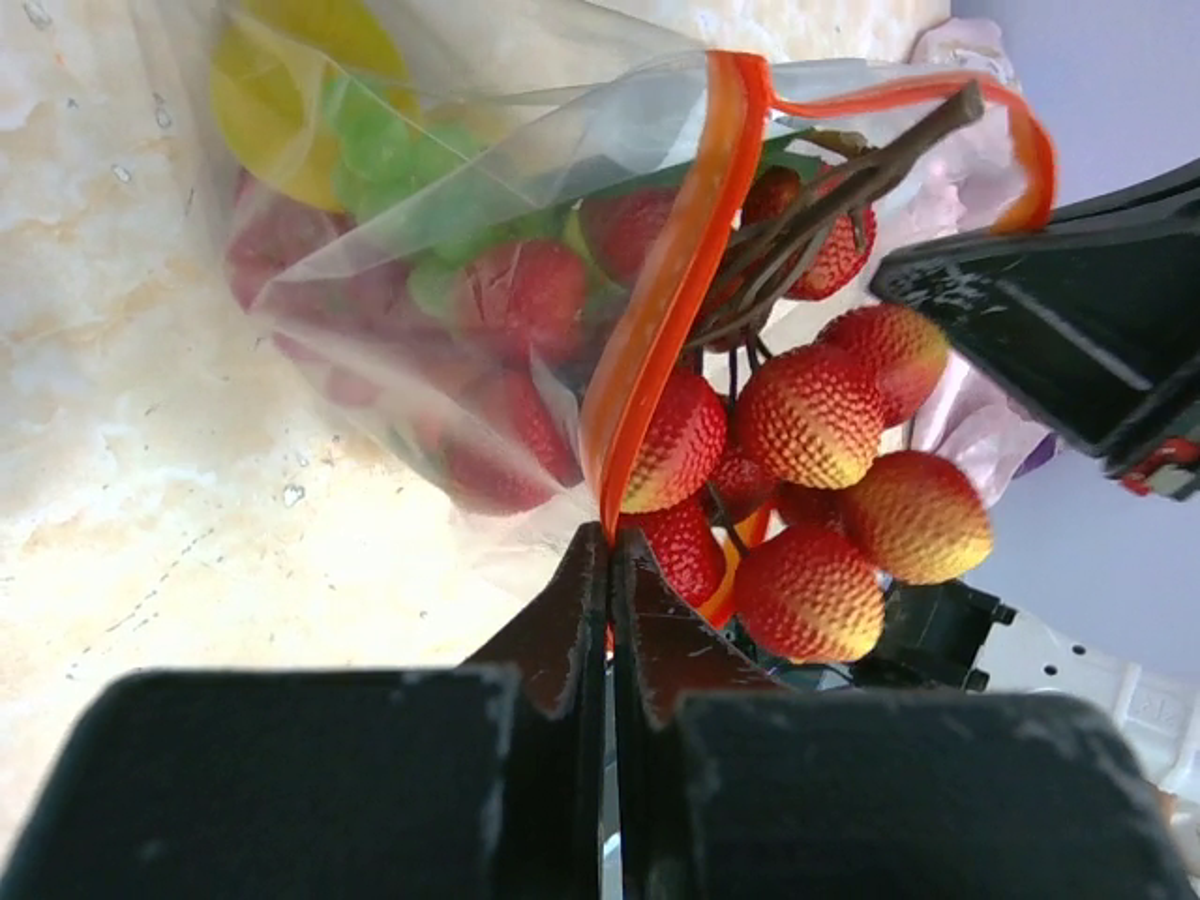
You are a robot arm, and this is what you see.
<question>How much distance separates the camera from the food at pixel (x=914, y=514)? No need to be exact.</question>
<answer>roughly 7in</answer>
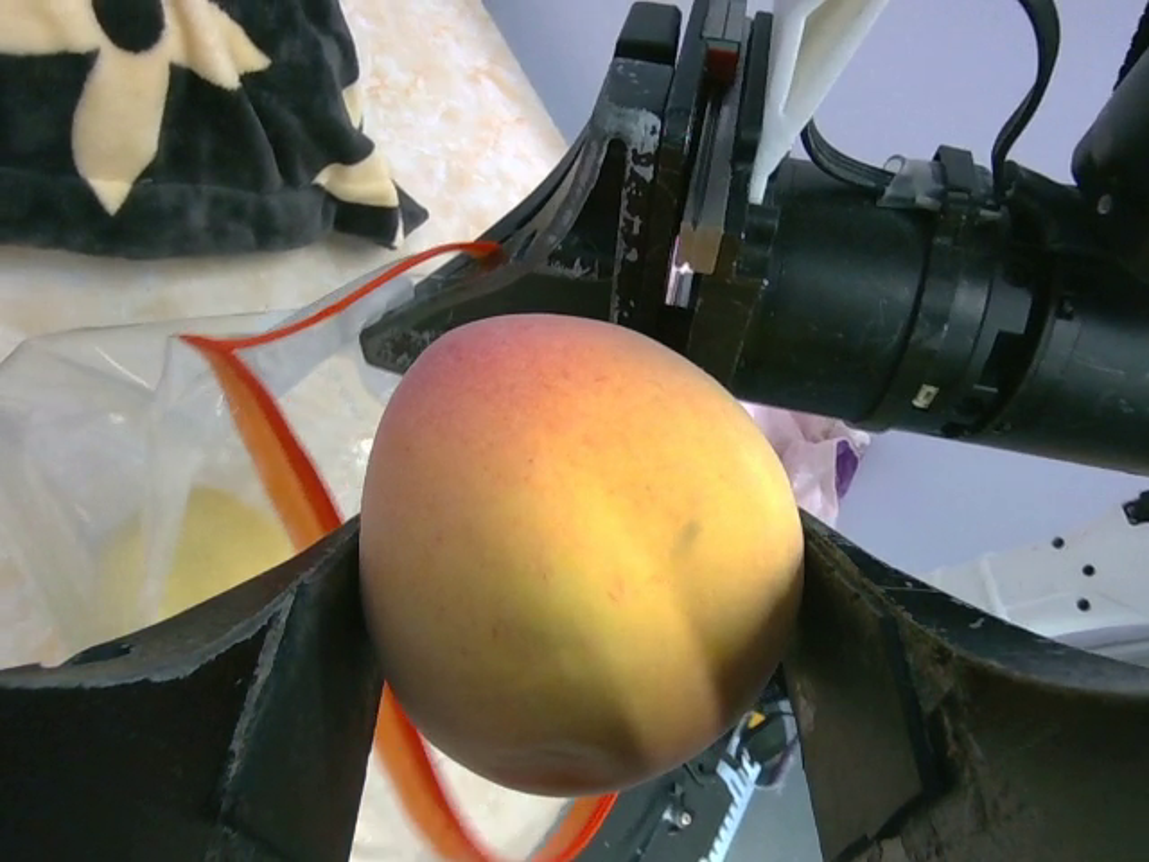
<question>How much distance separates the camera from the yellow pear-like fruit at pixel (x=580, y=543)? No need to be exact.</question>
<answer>roughly 4in</answer>
